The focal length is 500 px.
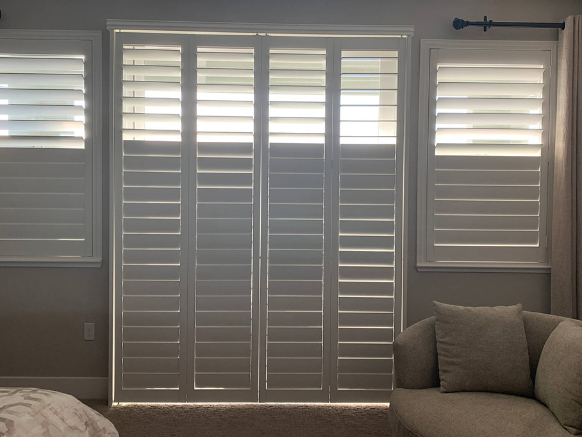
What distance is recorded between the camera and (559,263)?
9.48ft

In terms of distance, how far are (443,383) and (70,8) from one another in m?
2.88

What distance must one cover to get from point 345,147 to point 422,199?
0.56 meters

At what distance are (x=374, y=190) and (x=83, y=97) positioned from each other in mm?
1793

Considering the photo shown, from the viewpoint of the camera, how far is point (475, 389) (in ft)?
7.24

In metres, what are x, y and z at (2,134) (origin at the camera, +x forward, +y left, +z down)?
(2.95, 1.70, -0.49)

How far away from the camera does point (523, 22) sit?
9.55 ft

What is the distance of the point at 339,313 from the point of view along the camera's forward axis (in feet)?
9.70

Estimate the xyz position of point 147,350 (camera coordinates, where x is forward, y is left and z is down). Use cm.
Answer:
(296, 84, 78)

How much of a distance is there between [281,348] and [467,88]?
1885 millimetres

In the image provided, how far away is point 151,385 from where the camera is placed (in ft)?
9.72

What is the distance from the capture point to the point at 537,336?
2.32m

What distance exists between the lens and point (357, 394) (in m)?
2.98

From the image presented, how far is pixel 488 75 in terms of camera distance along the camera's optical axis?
2.95 meters

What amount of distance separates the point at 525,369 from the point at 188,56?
2.38 meters

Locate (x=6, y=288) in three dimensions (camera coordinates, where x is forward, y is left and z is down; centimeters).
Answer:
(303, 172, 42)

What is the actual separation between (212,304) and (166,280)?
305 mm

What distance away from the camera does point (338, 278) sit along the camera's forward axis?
9.66 feet
